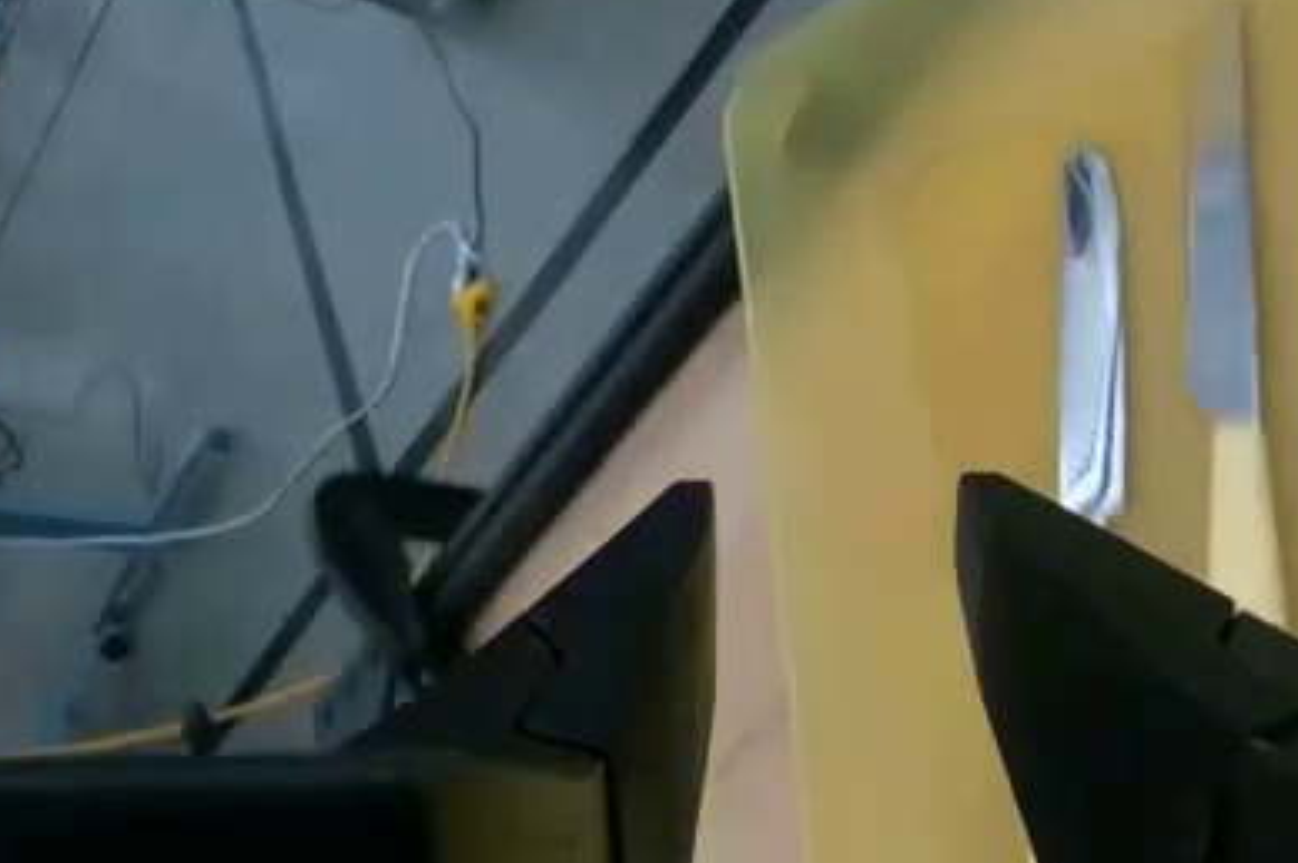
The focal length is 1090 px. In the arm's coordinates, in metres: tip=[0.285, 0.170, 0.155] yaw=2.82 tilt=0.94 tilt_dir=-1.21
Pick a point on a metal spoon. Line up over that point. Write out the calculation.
Metal spoon: at (1085, 349)
Where the gripper would land: (1291, 610)
Error right in the picture: about -0.039 m
Error up in the picture: about 0.067 m
Picture right, in the arm's axes = (cos(yaw), sin(yaw)) = (cos(2.82), sin(2.82)) = (-0.949, 0.316)
Picture up, in the arm's axes = (-sin(yaw), cos(yaw)) = (-0.316, -0.949)
Move = error right * picture right + error up * picture up = -0.039 * (-0.949, 0.316) + 0.067 * (-0.316, -0.949) = (0.016, -0.076) m
New position = tip + move = (0.285, 0.170) + (0.016, -0.076) = (0.301, 0.094) m
Distance to move = sqrt(0.016^2 + (-0.076)^2) = 0.078 m
Lined up to begin with (within 0.02 m)? 0.078 >= 0.02, so no
